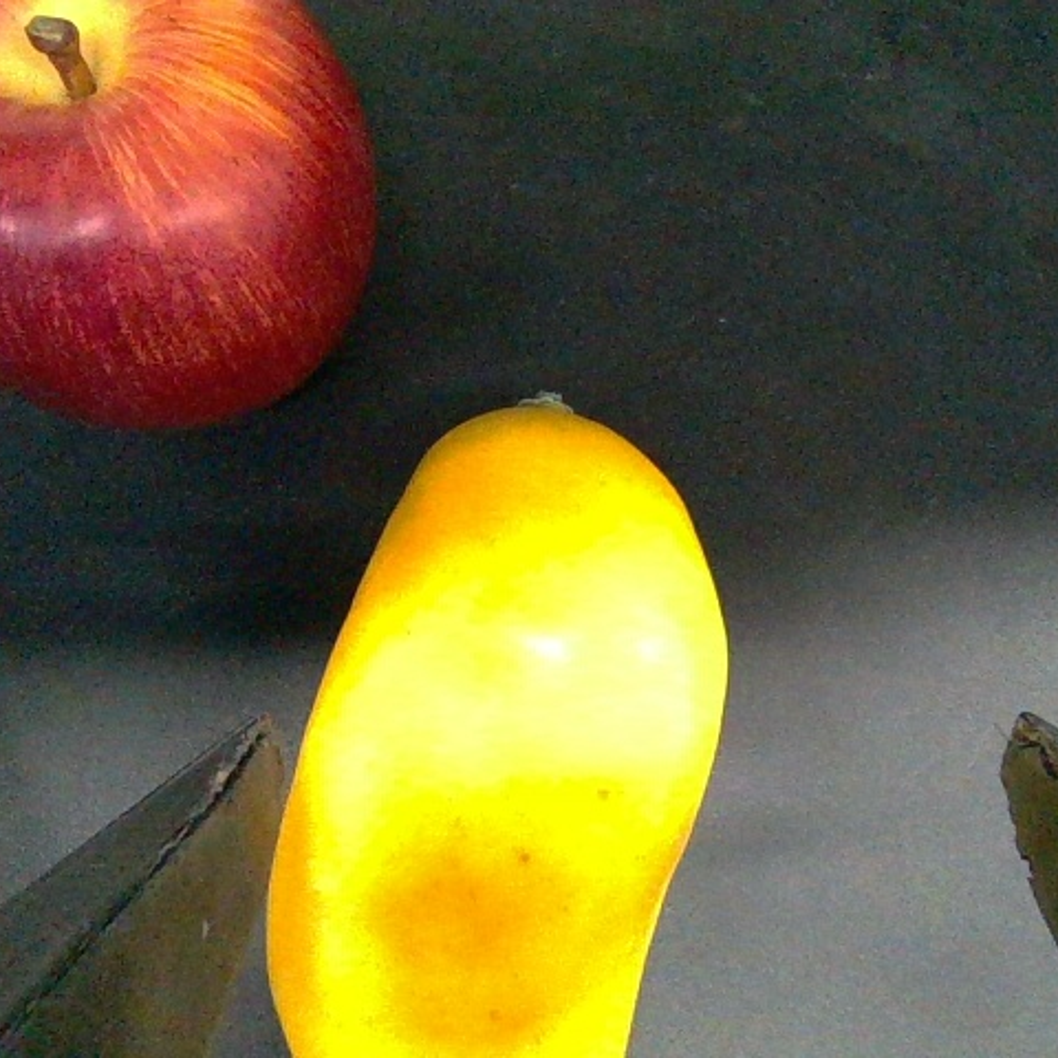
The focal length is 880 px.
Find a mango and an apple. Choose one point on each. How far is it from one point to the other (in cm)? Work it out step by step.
Mango: pixel (512, 752), depth ≈ 10.8 cm
Apple: pixel (115, 199), depth ≈ 11.2 cm
Offset in the image plane ≈ 8.7 cm
Depth offset = 11.2 − 10.8 = 0.4 cm
Straight-line distance = √(offset in the image plane² + depth offset²) = √(8.7² + 0.4²) = 8.7 cm
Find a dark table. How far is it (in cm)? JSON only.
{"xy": [951, 331], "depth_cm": 19.4}
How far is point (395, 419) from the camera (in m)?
0.18
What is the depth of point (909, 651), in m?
0.18
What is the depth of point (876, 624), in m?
0.18
